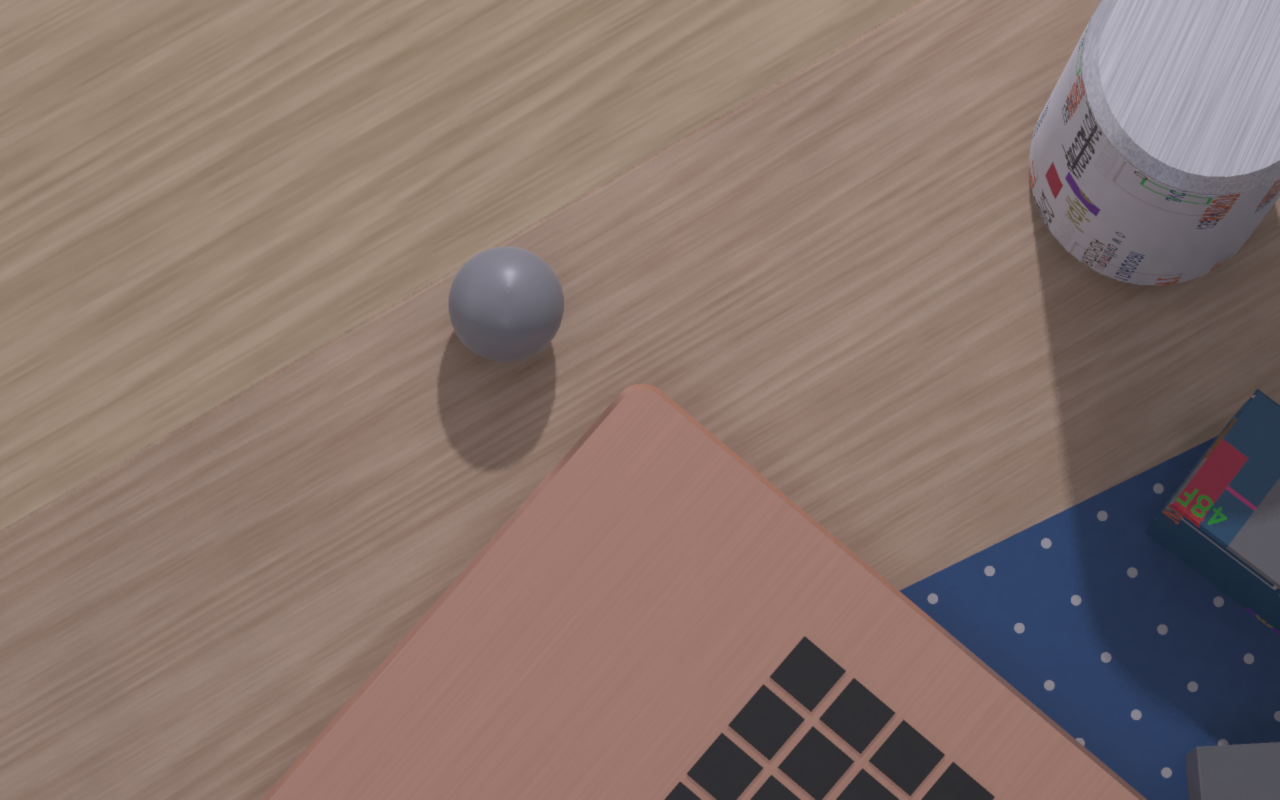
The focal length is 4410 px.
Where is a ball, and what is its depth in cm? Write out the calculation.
Pixel: (506, 304)
Edges: (448, 304), (563, 304)
Span in the image = 563 - 448 = 115 px
Actual span: about 3.4 cm
Distance = focal length * actual span / span in the image = 4410 * 3.4 / 115 = 130.4 cm
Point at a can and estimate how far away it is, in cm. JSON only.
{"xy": [1162, 137], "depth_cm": 124.2}
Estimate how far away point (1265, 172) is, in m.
1.242
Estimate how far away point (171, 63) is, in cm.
214.1
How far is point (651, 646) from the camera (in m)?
1.297
